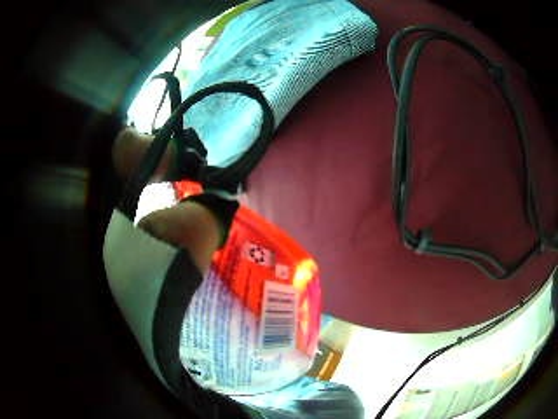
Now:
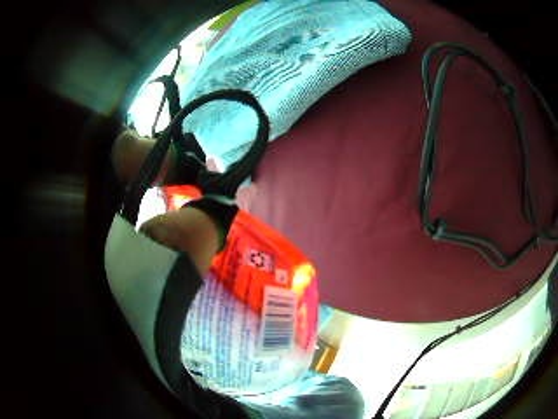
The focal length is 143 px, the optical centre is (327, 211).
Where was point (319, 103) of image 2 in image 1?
[296, 111]
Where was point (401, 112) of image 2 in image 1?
[377, 113]
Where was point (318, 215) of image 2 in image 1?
[302, 224]
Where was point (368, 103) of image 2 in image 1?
[342, 107]
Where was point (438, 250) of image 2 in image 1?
[426, 263]
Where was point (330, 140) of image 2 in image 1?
[307, 148]
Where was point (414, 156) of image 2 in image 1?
[393, 160]
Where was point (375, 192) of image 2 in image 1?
[355, 202]
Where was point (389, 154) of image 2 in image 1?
[366, 160]
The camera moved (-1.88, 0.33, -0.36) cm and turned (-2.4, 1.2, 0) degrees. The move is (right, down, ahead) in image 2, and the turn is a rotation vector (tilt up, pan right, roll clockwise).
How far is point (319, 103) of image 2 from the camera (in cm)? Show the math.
Match in image 1: (296, 111)
Lens distortion: too large to triangulate
Depth ≈ 8.7 cm
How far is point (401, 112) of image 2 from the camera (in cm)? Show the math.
Match in image 1: (377, 113)
Lens distortion: too large to triangulate
Depth ≈ 6.4 cm
